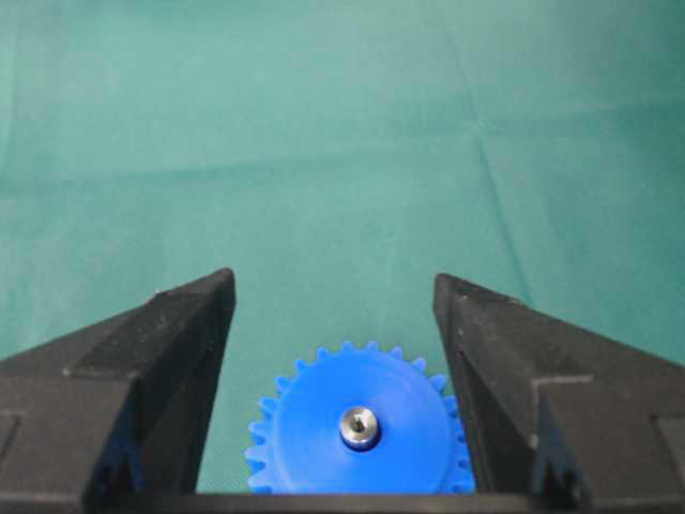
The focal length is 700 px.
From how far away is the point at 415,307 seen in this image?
0.979 ft

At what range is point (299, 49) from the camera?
15.24 inches

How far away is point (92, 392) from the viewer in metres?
0.089

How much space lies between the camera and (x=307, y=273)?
309 mm

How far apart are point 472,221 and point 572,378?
23.0cm

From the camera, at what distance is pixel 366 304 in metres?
0.300

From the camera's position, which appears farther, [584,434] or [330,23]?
[330,23]

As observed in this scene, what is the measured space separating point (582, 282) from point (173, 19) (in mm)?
272

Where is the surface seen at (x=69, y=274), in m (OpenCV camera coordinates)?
(-0.121, 0.003, 0.312)

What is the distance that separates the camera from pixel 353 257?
1.026 ft

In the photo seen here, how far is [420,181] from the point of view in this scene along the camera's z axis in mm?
335

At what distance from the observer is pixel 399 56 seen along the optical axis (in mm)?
382

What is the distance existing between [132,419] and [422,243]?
235mm

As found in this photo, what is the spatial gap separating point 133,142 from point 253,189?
0.070 meters

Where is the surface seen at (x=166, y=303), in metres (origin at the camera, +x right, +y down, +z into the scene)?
(-0.031, 0.006, 0.124)

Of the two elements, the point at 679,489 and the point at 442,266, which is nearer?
the point at 679,489

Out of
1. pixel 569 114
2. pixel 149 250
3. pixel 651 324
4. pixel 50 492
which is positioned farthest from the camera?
pixel 569 114

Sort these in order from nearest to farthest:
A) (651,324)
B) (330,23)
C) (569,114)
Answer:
(651,324)
(569,114)
(330,23)

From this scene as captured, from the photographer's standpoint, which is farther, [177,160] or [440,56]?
[440,56]

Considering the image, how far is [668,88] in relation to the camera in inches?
14.29

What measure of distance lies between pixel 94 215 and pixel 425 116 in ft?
0.562

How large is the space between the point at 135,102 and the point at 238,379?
0.172m

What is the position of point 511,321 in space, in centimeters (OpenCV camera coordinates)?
(3.0, 0.9, 11.9)
